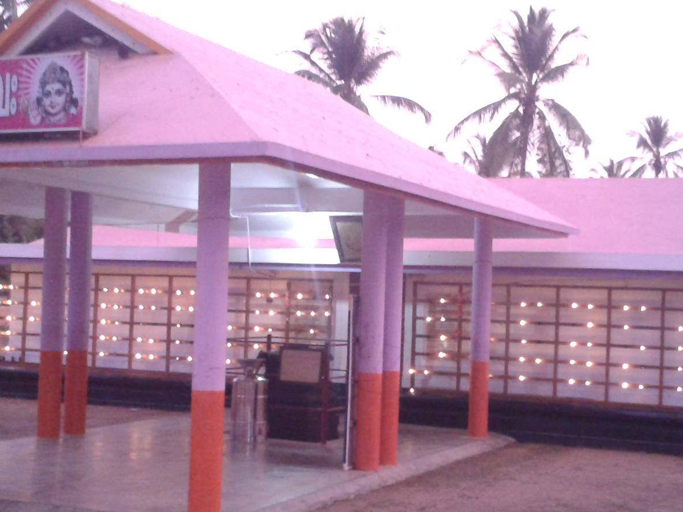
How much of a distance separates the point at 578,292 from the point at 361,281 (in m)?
7.25

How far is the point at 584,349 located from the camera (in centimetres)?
1865

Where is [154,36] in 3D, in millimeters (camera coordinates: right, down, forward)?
(-1940, -2273, 11150)

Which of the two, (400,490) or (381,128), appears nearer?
(400,490)

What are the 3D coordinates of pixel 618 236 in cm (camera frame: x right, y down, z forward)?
(481, -34, 1899)

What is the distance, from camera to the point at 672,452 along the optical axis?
16.5 meters

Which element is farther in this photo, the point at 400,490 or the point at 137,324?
the point at 137,324

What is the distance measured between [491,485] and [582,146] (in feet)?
77.3

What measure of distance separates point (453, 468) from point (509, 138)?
22.3m

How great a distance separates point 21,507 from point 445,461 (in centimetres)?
640

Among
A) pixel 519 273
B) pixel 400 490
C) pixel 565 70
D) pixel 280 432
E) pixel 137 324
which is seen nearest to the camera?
pixel 400 490

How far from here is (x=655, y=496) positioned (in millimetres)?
12639

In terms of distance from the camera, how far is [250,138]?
28.0 feet

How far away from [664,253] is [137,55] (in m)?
9.64

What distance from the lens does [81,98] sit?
9073 millimetres

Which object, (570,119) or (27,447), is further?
(570,119)

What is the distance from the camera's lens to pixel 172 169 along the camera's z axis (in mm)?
11022

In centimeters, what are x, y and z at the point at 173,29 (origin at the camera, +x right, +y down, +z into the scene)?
(-195, -263, 1252)

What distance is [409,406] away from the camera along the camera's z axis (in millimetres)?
18186

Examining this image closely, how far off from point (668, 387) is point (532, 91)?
728 inches

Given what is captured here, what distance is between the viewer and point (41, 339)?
14491 millimetres

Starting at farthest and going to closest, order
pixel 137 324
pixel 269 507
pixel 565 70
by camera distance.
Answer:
1. pixel 565 70
2. pixel 137 324
3. pixel 269 507

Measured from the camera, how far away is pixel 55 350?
48.3 ft
